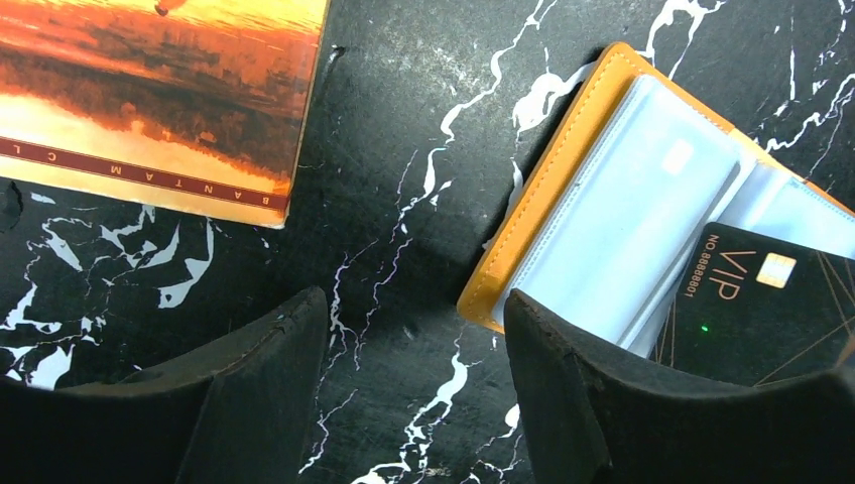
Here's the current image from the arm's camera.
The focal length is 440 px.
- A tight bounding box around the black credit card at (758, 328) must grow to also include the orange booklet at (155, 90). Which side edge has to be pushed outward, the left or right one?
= left
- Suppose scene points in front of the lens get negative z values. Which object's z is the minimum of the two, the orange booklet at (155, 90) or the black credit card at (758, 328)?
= the black credit card
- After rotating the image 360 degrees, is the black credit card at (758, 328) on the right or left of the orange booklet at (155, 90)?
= right
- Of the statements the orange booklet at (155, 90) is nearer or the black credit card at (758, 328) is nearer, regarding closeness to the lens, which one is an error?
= the black credit card is nearer
